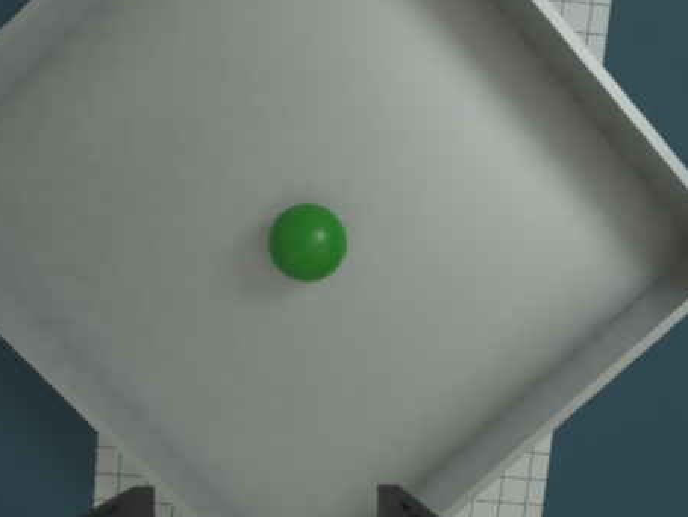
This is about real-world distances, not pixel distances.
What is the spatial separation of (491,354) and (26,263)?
0.828 feet

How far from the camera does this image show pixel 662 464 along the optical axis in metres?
0.396

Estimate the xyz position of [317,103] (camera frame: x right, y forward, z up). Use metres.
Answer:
(-0.014, 0.363, 0.080)

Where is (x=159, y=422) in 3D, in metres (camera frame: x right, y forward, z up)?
(-0.100, 0.375, -0.089)

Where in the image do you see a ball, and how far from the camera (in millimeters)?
(306, 243), 330 millimeters

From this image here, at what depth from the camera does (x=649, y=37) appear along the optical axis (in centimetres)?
37.2

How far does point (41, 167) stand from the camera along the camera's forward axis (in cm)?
35.8

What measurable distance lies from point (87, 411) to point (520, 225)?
0.240m

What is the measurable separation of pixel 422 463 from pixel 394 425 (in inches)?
1.06

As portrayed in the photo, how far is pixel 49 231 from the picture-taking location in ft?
1.187

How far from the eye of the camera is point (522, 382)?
0.383 metres

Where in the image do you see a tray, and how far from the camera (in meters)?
(249, 112), 0.361 meters

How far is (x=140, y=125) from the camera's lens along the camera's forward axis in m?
0.359

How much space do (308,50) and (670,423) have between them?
0.285 m

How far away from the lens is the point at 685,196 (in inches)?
13.56

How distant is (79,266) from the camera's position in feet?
1.195
